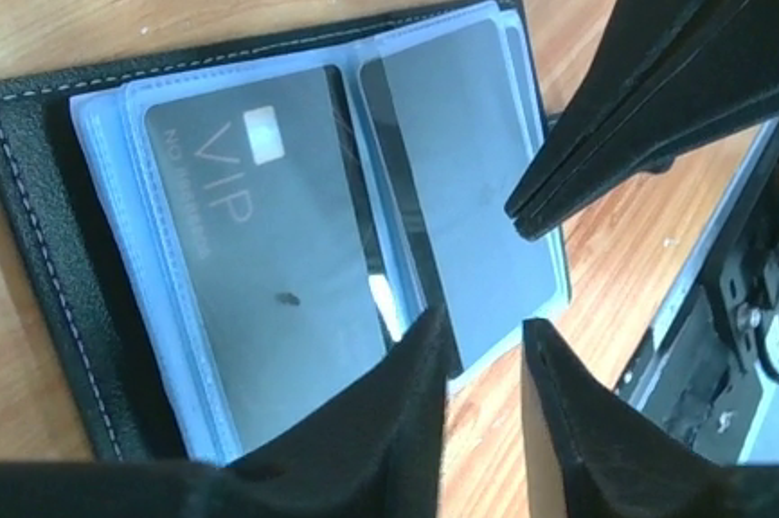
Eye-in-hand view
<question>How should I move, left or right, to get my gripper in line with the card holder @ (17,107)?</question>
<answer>The answer is left.</answer>
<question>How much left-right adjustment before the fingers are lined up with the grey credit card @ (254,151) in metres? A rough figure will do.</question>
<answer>My estimate is 0.05 metres to the left.</answer>
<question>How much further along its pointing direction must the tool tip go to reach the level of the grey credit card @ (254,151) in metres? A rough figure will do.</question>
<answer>Around 0.03 metres to go.</answer>
